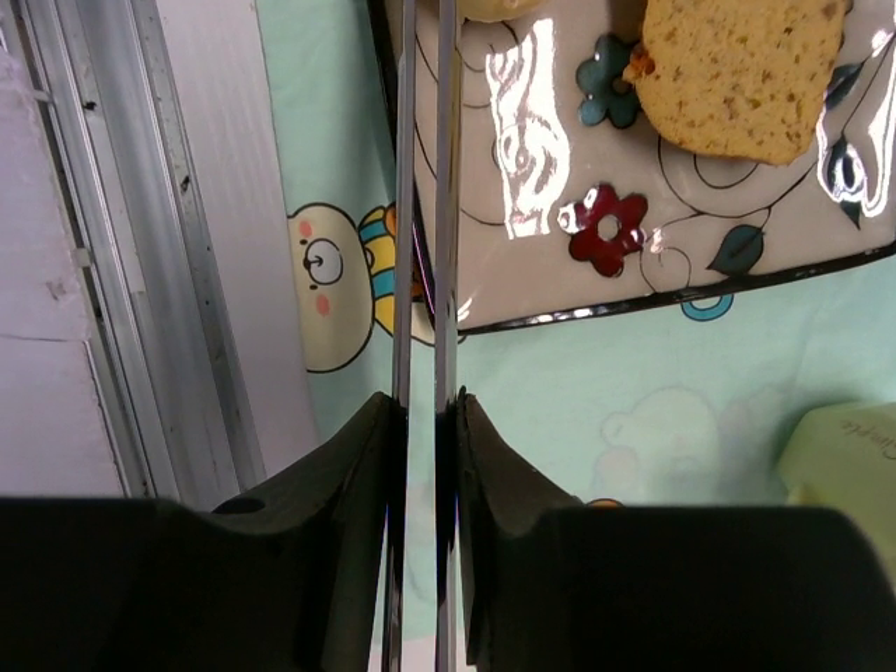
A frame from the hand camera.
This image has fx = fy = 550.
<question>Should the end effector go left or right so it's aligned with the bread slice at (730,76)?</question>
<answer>right</answer>
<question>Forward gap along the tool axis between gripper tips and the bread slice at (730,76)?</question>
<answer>12.1 centimetres</answer>
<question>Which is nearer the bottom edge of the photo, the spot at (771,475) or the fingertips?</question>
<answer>the spot at (771,475)</answer>
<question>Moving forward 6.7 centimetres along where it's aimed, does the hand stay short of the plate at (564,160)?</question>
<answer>yes</answer>
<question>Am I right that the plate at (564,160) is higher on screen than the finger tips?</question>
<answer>yes</answer>
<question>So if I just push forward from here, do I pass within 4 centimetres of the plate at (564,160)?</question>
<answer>no</answer>
